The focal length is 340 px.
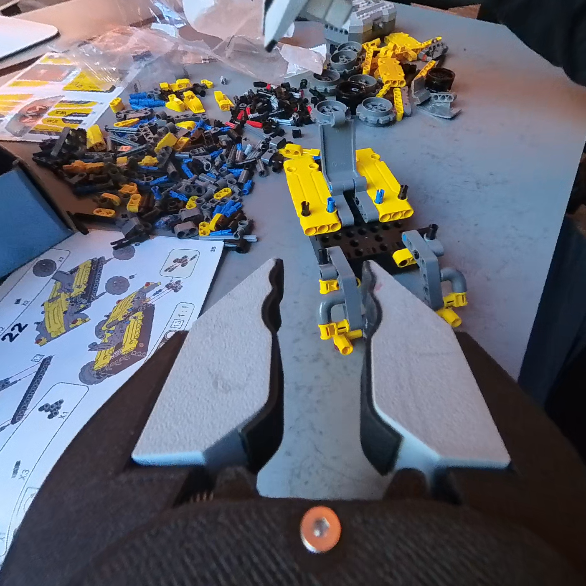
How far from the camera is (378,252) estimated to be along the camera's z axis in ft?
0.637

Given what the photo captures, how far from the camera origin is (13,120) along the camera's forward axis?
351mm

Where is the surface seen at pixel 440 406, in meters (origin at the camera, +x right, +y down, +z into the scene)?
(0.032, 0.024, 0.070)

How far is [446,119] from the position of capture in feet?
1.091

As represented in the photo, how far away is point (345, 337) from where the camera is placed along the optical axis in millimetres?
183

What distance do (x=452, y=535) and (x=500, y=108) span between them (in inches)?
16.87

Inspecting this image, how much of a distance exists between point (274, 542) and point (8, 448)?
163mm

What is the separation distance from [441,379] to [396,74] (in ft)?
1.290

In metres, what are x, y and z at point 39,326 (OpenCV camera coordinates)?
(-0.142, 0.019, 0.207)

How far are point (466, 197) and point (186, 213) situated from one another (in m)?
0.219

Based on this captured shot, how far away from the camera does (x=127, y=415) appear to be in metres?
0.074

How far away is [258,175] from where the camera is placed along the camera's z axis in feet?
0.945

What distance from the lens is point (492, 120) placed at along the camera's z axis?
32.8 cm

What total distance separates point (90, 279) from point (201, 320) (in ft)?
0.535

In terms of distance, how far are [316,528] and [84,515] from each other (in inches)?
1.49

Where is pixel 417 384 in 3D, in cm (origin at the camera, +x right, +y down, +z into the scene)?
(2.9, 2.1, 7.5)

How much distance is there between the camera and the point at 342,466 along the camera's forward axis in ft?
0.509

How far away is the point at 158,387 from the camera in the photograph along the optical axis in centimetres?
8.0
